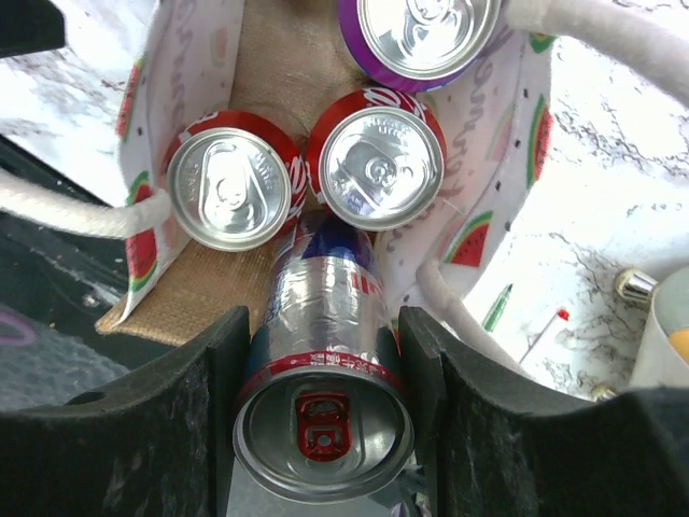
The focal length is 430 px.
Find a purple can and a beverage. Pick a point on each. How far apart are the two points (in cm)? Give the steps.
Purple can: pixel (425, 32), depth: about 15.9 cm
Beverage: pixel (323, 431), depth: about 11.0 cm
Gap across the image: about 13.6 cm
Depth gap = 15.9 - 11.0 = 4.9 cm
Straight-line distance = sqrt(gap across the image^2 + depth gap^2) = sqrt(13.6^2 + 4.9^2) = 14.5 cm
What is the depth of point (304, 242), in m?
0.173
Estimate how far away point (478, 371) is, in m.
0.088
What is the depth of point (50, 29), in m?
0.142
